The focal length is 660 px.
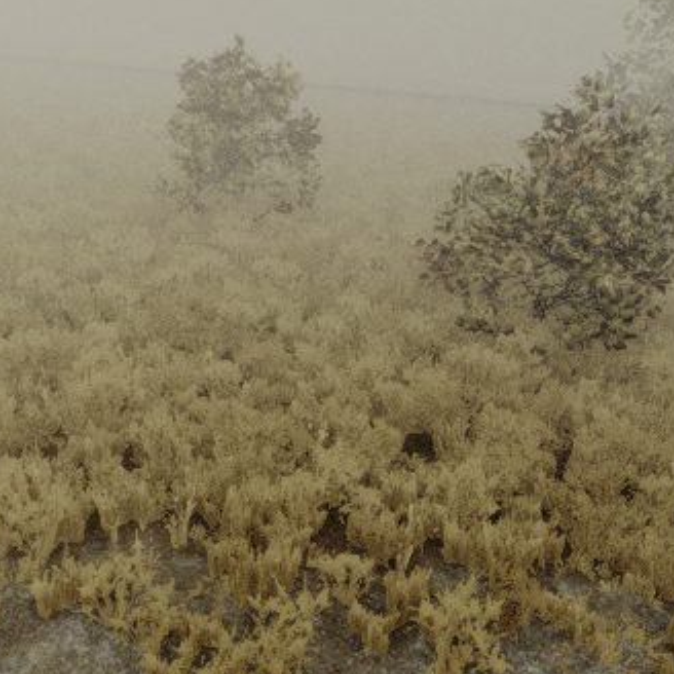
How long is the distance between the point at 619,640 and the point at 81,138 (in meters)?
17.8

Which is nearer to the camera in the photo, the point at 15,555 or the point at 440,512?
the point at 15,555

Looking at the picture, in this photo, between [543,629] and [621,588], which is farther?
[621,588]

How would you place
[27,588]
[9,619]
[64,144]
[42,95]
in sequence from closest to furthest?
[9,619]
[27,588]
[64,144]
[42,95]

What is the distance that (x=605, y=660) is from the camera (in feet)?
14.6

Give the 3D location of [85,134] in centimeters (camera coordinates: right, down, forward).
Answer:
(-720, -573, 1824)

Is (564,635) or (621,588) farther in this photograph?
(621,588)

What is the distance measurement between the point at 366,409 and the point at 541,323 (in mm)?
3405

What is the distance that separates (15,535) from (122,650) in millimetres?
1211

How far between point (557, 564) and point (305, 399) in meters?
2.93

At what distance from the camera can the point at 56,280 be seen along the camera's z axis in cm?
861

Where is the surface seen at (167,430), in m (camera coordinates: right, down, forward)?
(-1.59, 0.87, 5.93)

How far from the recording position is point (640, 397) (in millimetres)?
7892

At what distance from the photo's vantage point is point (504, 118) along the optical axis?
3468 cm

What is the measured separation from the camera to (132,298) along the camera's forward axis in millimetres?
8183

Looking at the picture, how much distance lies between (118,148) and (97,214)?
6.19 meters

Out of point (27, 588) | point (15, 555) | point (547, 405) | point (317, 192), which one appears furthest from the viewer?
point (317, 192)

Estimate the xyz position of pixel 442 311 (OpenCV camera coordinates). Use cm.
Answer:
(143, -35, 941)

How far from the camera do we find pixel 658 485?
19.9 feet

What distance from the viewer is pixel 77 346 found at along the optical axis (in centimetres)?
678

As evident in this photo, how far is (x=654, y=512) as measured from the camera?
6.02 meters

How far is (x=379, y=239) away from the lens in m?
12.9
